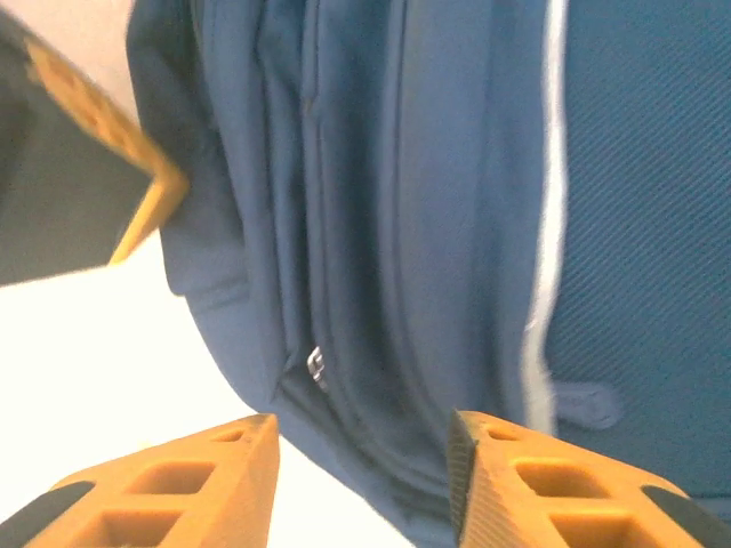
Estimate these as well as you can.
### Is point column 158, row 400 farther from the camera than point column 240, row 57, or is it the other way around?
point column 158, row 400

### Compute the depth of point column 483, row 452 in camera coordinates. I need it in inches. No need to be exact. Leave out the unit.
3

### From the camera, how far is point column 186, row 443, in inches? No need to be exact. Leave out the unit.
3

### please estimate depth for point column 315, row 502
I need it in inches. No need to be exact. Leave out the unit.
8

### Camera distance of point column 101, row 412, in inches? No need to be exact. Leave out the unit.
7

